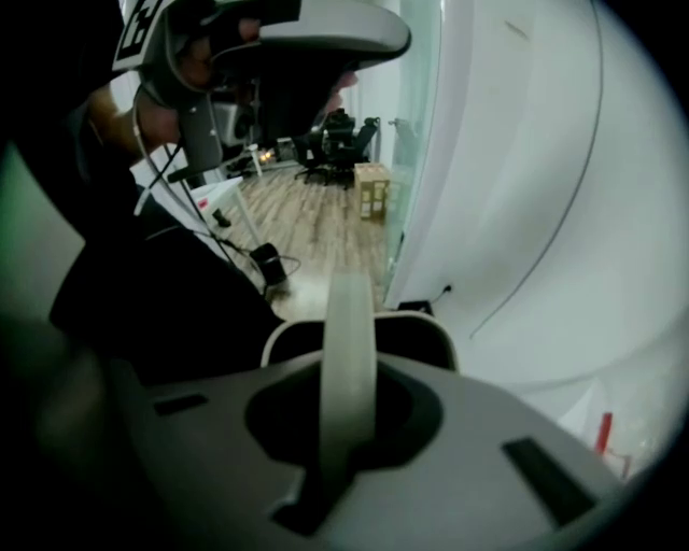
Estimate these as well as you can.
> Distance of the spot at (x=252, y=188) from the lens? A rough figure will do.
It's 280 cm away.
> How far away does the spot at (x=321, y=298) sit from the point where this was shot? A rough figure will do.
115 cm from the camera.
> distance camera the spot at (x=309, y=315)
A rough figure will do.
Approximately 107 cm.
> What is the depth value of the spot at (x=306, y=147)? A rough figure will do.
That's 218 cm.
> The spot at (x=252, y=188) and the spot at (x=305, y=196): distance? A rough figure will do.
They're about 146 cm apart.
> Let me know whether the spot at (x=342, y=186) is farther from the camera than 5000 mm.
No
